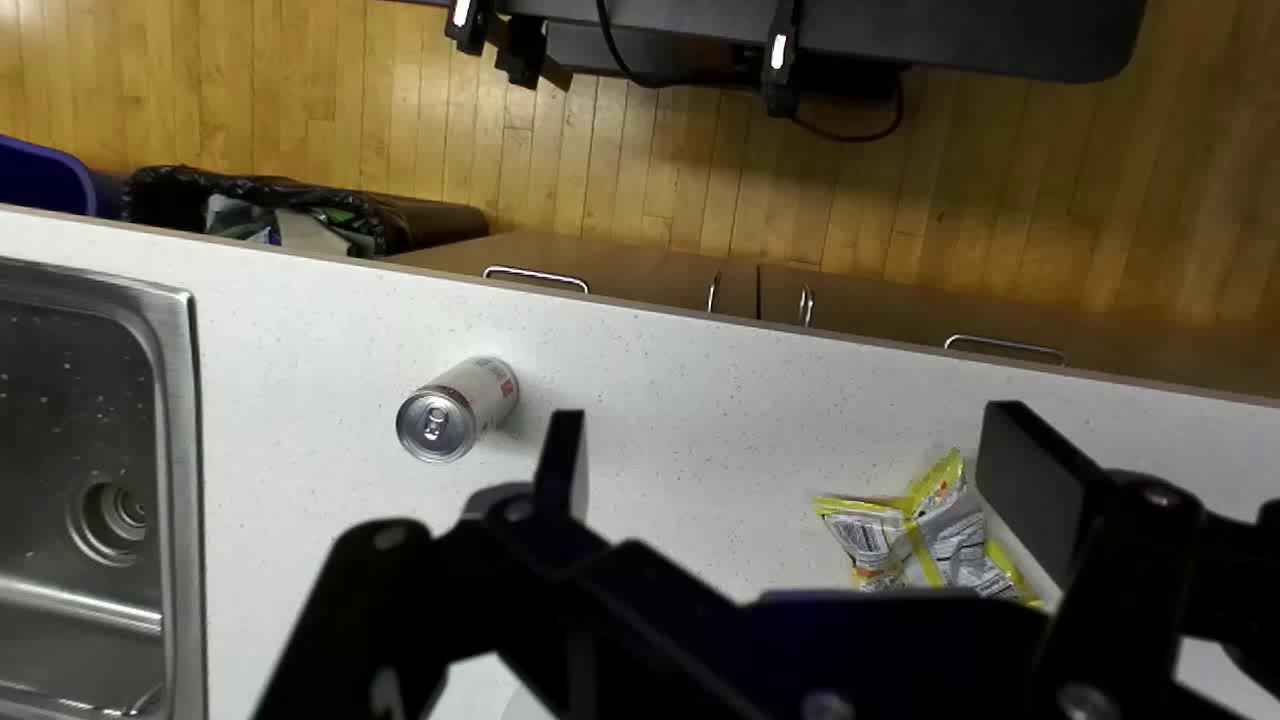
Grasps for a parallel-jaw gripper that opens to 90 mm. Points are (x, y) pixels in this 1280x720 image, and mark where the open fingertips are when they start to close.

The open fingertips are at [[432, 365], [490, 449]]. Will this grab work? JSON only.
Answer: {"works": true}

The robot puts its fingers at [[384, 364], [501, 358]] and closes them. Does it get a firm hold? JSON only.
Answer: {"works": false, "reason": "slips"}

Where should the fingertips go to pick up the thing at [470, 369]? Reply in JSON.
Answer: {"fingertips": [[417, 373], [484, 455]]}

